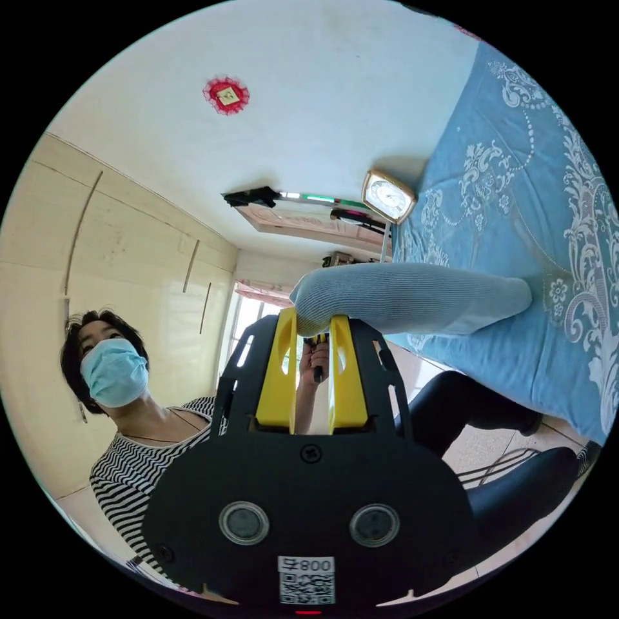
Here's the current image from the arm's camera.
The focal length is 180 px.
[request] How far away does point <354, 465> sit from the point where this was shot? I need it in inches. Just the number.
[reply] 1.6
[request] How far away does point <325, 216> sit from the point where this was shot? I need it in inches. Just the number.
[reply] 81.0
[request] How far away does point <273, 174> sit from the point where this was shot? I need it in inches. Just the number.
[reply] 56.3
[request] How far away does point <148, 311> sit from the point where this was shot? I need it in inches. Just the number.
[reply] 93.7
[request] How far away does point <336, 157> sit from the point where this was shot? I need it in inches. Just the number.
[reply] 42.2
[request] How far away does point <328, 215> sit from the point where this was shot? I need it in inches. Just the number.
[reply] 77.7
